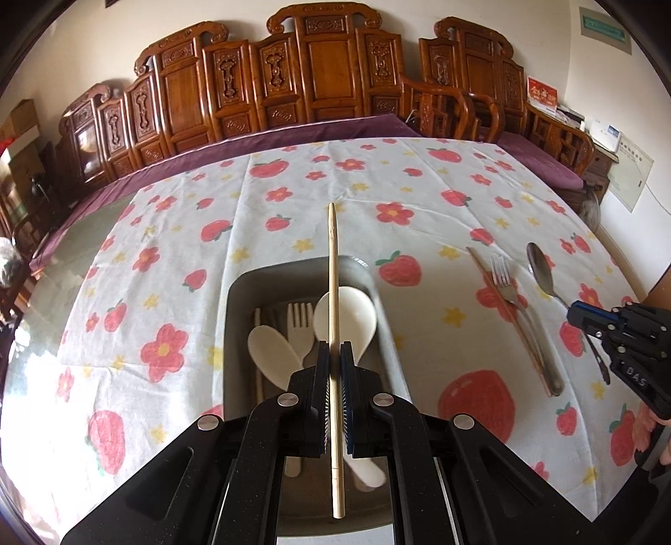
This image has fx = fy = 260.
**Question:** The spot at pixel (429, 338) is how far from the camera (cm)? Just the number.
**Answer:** 23.1

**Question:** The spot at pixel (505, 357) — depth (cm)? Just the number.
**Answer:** 20.9

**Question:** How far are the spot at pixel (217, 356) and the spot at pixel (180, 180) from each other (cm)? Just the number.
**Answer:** 49.3

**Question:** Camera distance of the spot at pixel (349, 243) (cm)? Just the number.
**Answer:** 31.7

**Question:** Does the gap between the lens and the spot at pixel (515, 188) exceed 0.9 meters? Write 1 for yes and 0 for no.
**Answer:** 0

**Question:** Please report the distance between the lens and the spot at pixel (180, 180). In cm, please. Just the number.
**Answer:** 50.1

